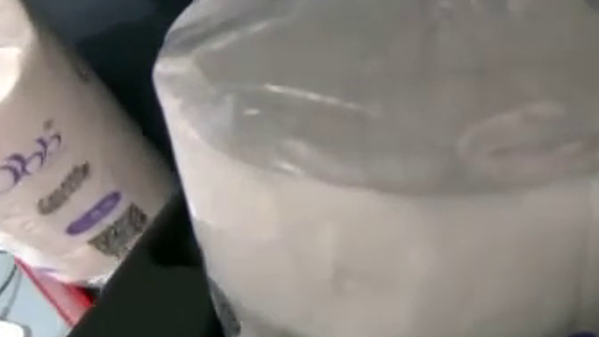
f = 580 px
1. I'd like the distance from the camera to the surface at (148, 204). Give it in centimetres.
29.7 centimetres
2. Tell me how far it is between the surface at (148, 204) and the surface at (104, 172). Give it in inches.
1.8 inches
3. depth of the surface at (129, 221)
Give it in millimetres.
290 millimetres
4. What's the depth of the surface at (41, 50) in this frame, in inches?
7.8 inches
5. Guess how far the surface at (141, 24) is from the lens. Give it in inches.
15.5 inches
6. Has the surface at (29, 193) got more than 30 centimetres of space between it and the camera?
No
